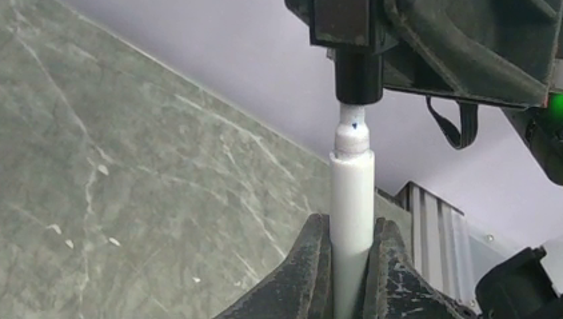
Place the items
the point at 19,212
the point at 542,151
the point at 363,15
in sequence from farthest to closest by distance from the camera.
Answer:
the point at 19,212 > the point at 542,151 > the point at 363,15

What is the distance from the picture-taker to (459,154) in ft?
2.40

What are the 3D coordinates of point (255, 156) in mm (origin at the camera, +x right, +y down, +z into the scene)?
(-25, -3, 631)

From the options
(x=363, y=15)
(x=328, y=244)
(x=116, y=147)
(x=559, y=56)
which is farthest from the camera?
(x=116, y=147)

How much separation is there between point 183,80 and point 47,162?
0.703ft

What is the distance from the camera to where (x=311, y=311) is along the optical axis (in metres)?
0.09

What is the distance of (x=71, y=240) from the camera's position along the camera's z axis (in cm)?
44.1

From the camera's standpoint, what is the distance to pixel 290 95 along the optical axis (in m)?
0.72

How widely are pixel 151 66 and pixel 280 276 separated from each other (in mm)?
582

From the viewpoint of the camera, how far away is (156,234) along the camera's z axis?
0.48 metres

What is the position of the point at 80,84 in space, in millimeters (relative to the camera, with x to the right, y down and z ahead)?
(-182, -69, 573)

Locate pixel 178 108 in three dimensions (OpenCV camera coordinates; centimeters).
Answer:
(-10.3, -5.2, 62.5)

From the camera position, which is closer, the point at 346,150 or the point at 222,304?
the point at 346,150

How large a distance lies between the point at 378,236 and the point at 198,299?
14.02 inches

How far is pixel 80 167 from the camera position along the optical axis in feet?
1.63

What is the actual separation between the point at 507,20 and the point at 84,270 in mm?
362

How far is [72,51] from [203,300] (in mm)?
294

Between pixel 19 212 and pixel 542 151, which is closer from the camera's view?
pixel 542 151

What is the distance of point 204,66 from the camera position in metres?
0.72

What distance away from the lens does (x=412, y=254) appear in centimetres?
64.8

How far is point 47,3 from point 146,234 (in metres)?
0.30

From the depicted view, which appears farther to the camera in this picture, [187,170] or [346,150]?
[187,170]

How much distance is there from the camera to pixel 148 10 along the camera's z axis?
70.4 cm
